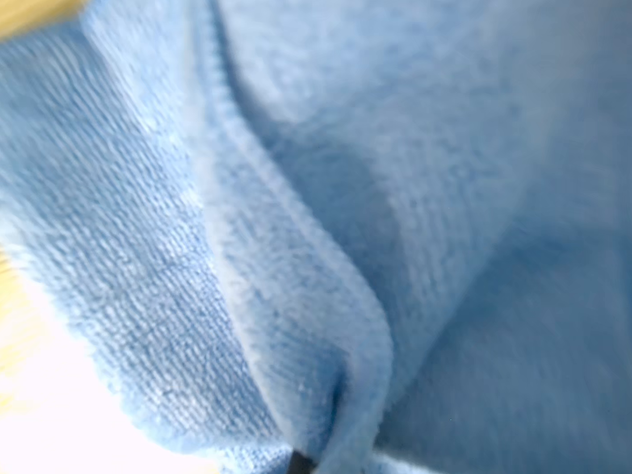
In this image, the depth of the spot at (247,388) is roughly 9.2cm.
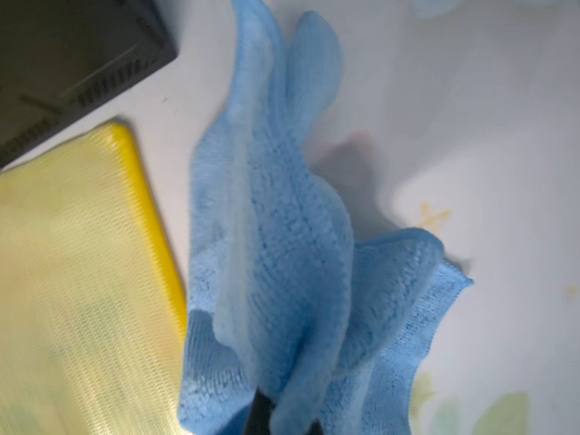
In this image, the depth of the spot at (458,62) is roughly 17.3cm.
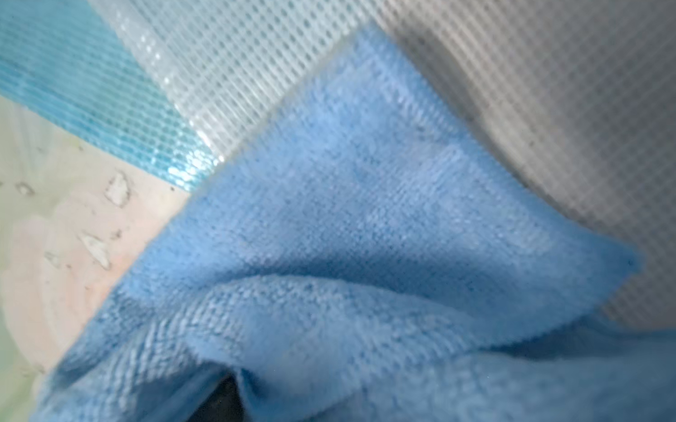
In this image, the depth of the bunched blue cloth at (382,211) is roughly 7.9cm.
